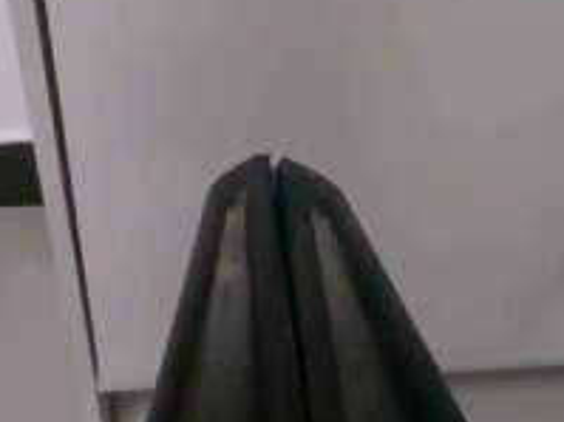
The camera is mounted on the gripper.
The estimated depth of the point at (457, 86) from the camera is 12 inches.
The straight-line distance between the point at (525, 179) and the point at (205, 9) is 6 inches.
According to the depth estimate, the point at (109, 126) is 12 inches from the camera.
